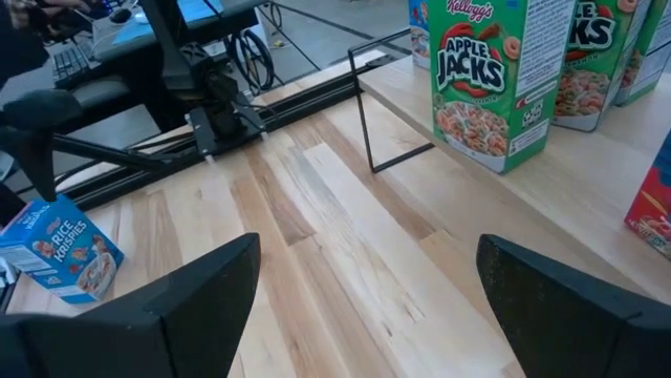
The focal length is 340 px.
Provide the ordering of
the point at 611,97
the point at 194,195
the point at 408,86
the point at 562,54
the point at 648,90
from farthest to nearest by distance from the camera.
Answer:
the point at 194,195 > the point at 408,86 > the point at 648,90 > the point at 611,97 > the point at 562,54

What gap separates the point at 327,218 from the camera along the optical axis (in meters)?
0.45

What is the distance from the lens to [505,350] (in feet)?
0.96

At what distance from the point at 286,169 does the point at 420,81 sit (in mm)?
272

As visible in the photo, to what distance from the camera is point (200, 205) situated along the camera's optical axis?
53.2cm

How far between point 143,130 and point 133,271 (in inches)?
25.84

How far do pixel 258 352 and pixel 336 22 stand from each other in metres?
4.20

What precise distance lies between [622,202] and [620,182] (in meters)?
0.02

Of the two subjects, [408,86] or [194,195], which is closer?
[408,86]

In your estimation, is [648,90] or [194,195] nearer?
[648,90]

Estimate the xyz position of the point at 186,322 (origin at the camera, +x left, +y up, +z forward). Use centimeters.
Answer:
(2.9, -2.5, 6.4)

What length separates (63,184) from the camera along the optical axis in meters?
0.65

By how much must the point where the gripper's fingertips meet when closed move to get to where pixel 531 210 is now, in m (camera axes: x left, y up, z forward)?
(-0.112, 0.006, 0.108)

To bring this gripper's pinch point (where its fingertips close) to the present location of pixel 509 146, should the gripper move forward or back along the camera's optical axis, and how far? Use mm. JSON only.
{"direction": "forward", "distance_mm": 112}

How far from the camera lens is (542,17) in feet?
0.57

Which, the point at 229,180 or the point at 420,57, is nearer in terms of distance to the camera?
the point at 420,57

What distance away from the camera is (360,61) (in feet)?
2.64

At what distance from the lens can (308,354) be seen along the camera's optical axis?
325 mm

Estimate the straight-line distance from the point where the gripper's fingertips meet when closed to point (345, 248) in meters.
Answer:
0.31

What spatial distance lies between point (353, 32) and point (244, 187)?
11.463 ft

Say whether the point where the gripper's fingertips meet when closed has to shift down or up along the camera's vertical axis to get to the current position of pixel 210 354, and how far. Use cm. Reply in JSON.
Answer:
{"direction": "down", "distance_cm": 1.7}

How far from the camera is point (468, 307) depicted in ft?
1.07

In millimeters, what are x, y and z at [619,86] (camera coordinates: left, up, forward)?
(-204, 77, 245)

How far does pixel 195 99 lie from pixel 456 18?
48.7 centimetres

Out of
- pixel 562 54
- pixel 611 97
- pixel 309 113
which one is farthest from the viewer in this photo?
pixel 309 113

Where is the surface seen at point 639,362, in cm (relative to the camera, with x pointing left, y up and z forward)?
(-4.9, -2.8, 5.5)

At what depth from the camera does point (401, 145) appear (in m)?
0.54
